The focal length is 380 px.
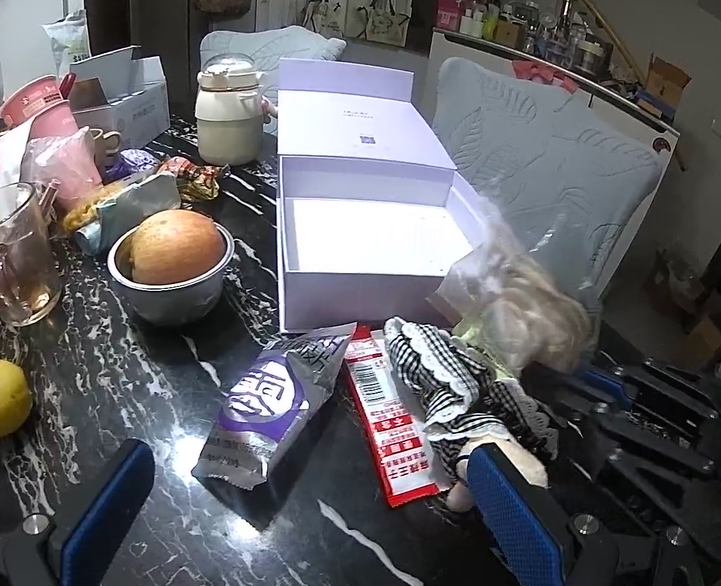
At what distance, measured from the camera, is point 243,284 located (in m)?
0.323

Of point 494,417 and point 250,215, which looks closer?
point 494,417

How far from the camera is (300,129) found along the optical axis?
1.500 feet

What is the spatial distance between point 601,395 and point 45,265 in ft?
1.355

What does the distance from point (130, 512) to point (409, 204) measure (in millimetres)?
458

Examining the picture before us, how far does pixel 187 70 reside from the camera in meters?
2.513

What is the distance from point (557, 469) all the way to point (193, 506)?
0.823 feet

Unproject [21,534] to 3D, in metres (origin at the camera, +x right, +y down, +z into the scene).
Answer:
(-0.070, 0.050, 0.043)

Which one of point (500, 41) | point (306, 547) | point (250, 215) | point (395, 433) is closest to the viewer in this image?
point (306, 547)

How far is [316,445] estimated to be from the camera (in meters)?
0.222

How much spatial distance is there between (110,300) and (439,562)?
0.327 metres

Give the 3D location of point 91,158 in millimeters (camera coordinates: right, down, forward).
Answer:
(-306, -170, 344)

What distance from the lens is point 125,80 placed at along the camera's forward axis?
0.537m

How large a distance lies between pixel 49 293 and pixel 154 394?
0.158m

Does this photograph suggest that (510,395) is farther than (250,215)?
No

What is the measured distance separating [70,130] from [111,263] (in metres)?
0.244

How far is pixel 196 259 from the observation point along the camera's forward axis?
0.243 metres

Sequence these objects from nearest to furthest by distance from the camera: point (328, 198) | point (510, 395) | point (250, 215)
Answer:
point (510, 395)
point (250, 215)
point (328, 198)

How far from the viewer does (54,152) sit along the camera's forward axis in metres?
0.251

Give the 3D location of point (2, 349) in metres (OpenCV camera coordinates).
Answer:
(-0.304, 0.040, 0.214)

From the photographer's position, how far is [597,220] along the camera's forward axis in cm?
56.0

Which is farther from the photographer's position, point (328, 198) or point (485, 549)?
point (328, 198)

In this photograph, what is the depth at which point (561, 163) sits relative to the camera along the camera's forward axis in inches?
23.07
